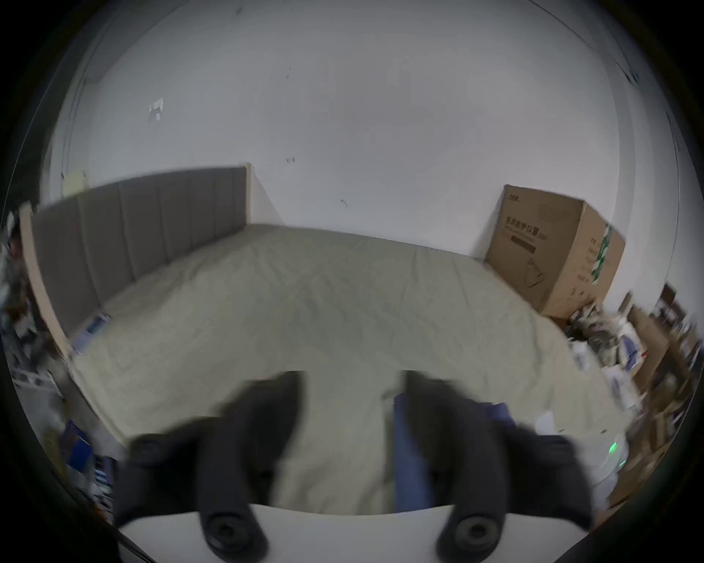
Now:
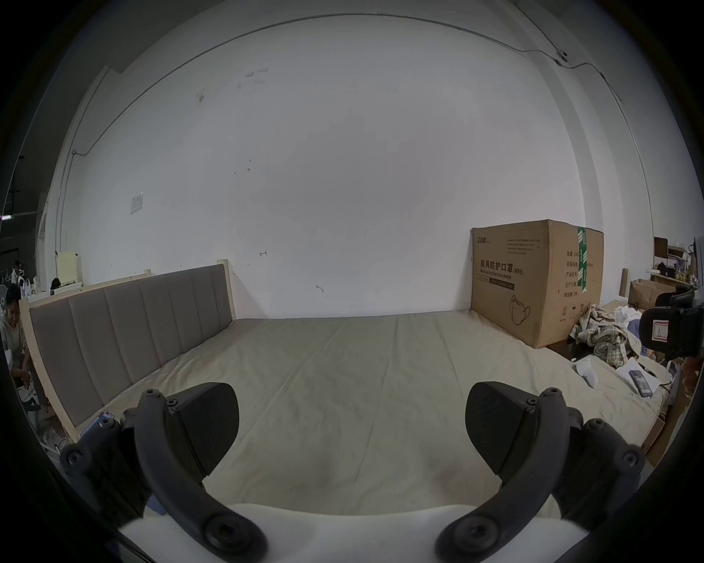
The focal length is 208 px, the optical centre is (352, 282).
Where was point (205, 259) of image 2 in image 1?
[226, 161]
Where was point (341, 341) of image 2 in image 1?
[361, 255]
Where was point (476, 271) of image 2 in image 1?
[500, 225]
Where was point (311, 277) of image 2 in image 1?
[337, 190]
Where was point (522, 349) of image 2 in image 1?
[528, 310]
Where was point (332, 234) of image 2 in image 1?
[368, 151]
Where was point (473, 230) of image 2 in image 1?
[507, 186]
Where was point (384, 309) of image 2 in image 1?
[403, 237]
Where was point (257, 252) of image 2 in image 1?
[285, 157]
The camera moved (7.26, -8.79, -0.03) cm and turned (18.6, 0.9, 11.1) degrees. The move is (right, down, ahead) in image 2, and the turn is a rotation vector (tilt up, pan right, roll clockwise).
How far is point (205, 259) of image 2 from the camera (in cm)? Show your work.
Same point in image 1: (226, 161)
Lens distortion: too large to triangulate
Estimated depth ≈ 117.5 cm
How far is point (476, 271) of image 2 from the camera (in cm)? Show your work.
Same point in image 1: (500, 225)
Lens distortion: too large to triangulate
Estimated depth ≈ 110.0 cm
